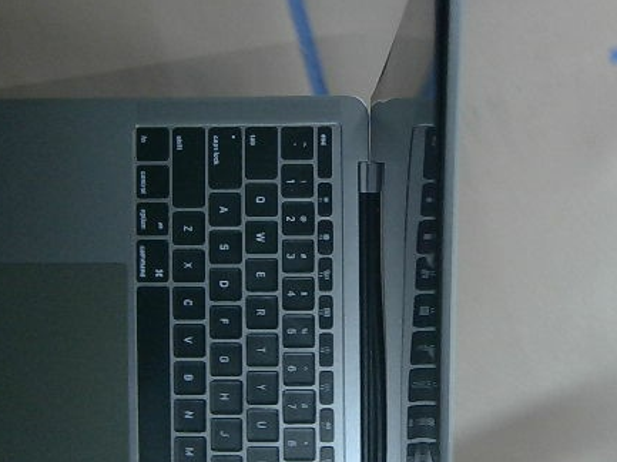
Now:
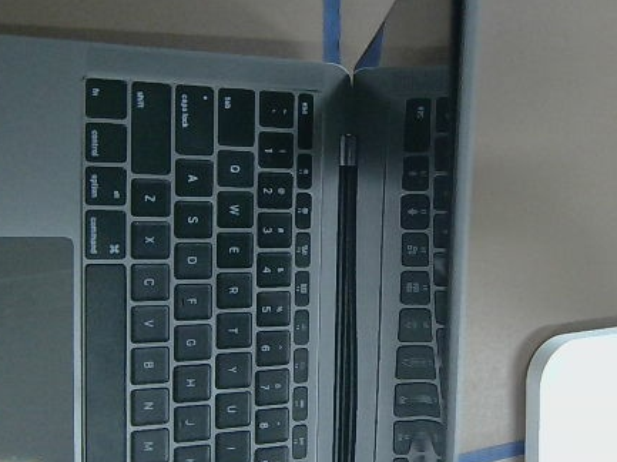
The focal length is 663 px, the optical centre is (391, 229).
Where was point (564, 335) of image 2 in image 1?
out of view
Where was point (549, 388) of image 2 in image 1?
out of view
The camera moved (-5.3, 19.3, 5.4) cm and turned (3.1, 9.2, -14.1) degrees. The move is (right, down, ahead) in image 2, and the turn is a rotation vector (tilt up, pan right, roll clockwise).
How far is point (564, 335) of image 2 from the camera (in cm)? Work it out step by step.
Match in image 1: out of view, so can't triangulate
Estimated depth ≈ 42.9 cm
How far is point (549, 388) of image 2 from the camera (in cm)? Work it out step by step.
Match in image 1: out of view, so can't triangulate
Estimated depth ≈ 41.4 cm
